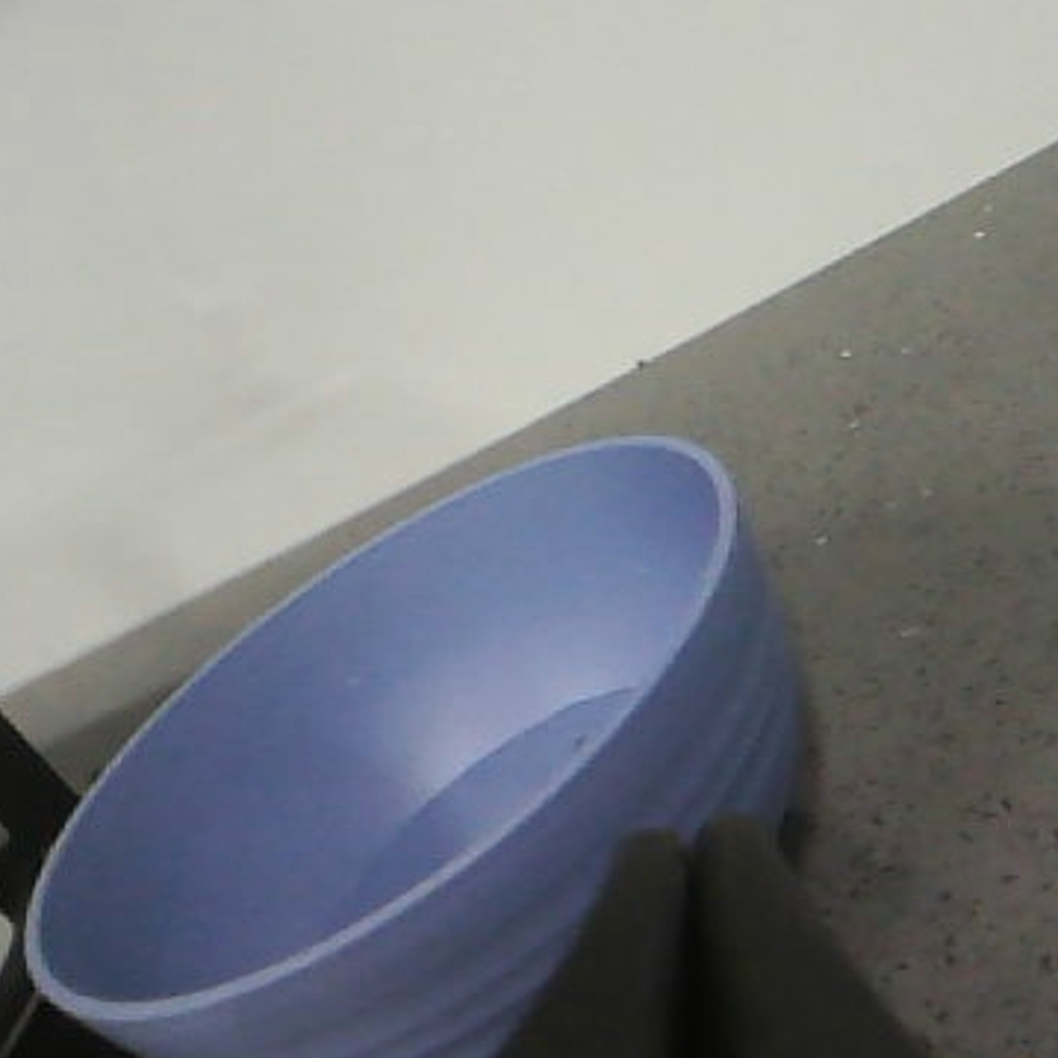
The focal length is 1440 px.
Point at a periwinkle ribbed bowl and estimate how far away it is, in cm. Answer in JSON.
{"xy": [313, 894], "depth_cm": 32.5}
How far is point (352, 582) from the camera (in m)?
0.351
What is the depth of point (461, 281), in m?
0.568
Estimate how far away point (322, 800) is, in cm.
34.1
